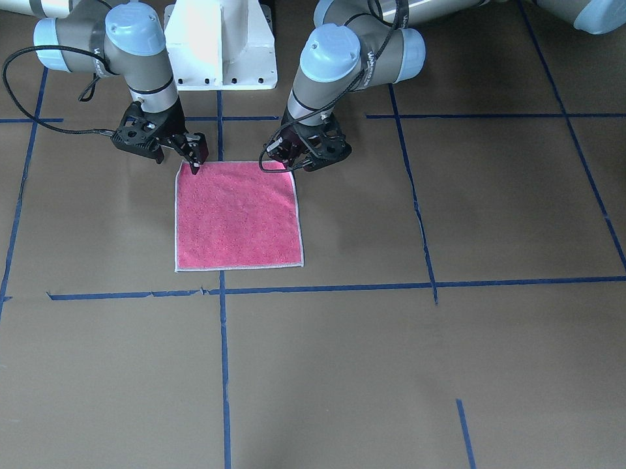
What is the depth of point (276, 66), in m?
1.051
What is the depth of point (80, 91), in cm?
101.1
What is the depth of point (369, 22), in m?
0.697
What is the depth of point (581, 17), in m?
0.731
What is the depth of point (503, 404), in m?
0.778
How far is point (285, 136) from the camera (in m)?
0.796
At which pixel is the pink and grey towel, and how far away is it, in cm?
(229, 215), 89.6 cm
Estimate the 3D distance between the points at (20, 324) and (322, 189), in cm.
62.4
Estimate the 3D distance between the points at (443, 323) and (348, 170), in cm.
35.8
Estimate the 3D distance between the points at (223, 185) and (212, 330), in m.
0.299
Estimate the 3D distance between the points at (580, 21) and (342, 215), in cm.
50.4
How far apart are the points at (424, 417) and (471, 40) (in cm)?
91.5
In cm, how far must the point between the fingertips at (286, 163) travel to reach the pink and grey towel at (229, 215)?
16.3
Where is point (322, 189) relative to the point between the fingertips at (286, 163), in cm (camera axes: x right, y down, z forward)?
7.4, 5.2, 0.2
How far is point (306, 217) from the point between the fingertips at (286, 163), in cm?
12.0
